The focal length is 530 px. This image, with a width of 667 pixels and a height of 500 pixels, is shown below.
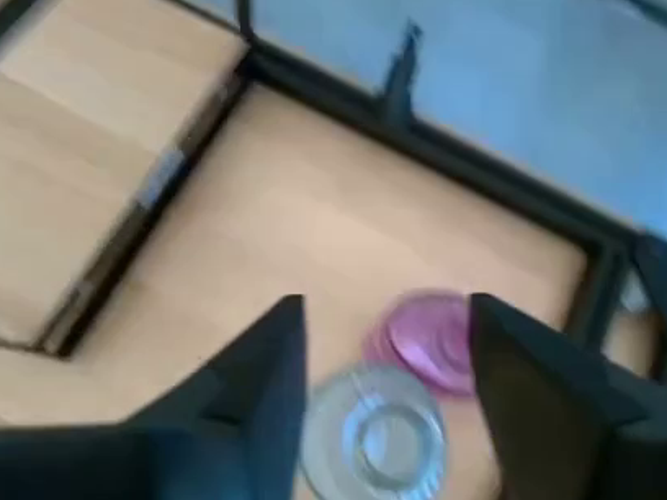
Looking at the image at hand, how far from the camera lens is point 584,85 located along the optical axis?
135.9cm

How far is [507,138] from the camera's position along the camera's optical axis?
1.298 meters

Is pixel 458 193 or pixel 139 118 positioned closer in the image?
pixel 139 118

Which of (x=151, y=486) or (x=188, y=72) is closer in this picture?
(x=151, y=486)

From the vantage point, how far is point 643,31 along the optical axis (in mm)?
1425

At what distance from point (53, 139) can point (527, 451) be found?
27.0 centimetres

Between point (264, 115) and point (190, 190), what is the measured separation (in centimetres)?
6.7

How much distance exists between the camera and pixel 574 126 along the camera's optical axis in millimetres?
1326

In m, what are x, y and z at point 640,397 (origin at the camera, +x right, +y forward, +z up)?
(0.038, 0.067, -0.019)

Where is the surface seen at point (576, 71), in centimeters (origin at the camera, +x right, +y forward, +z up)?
(63.1, 137.0, 46.6)

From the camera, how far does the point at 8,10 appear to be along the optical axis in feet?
0.951

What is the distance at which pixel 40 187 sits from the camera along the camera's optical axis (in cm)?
26.2

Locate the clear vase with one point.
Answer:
(375, 430)

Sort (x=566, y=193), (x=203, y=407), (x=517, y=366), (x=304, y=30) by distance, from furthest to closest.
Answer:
(x=304, y=30)
(x=566, y=193)
(x=517, y=366)
(x=203, y=407)

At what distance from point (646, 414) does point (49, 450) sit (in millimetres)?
62

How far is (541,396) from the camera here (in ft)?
0.251

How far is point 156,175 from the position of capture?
0.273 metres

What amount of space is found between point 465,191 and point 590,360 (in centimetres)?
26.2

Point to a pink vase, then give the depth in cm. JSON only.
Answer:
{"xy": [427, 339], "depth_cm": 22.8}
